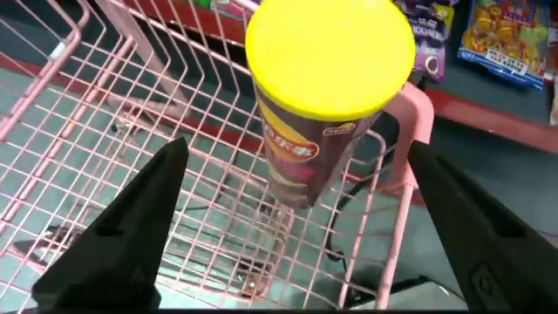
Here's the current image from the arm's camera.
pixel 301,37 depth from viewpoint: 12.0 centimeters
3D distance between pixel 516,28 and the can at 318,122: 60.2 centimeters
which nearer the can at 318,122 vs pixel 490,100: The can at 318,122
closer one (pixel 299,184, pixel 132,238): Pixel 132,238
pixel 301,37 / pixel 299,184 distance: 11.0 centimeters
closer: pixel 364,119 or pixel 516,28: Pixel 364,119
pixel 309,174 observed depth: 18.2 centimeters
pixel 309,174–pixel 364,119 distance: 6.6 centimeters
